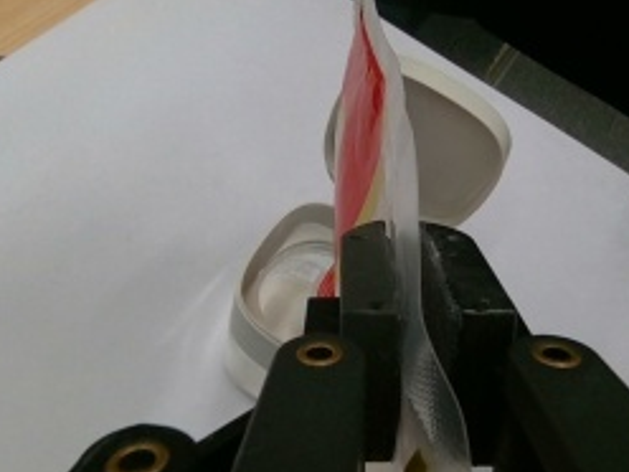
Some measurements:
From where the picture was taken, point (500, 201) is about 41 cm away.
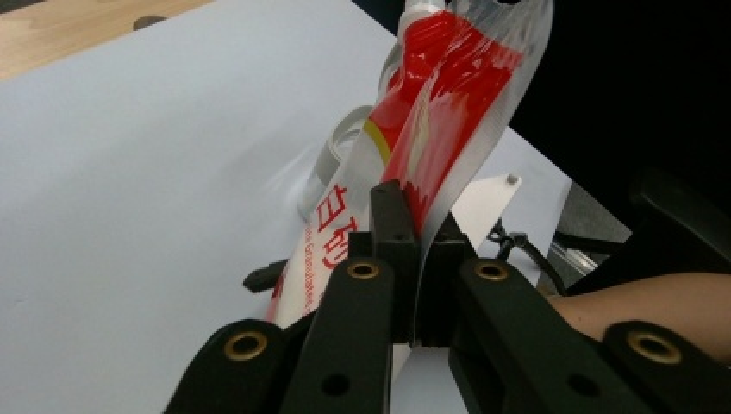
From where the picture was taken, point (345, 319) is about 6 cm away.
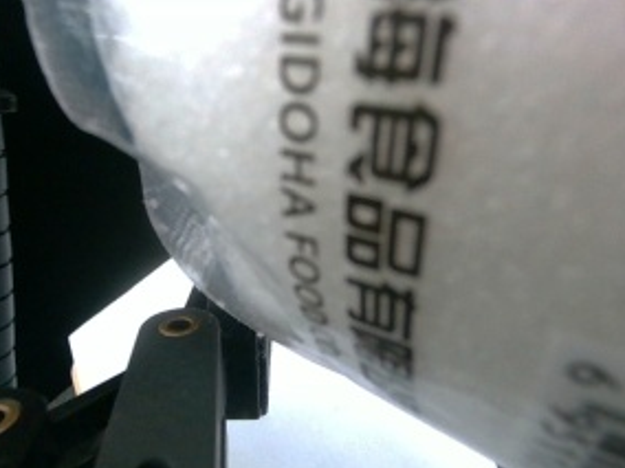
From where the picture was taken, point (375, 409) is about 25 cm away.
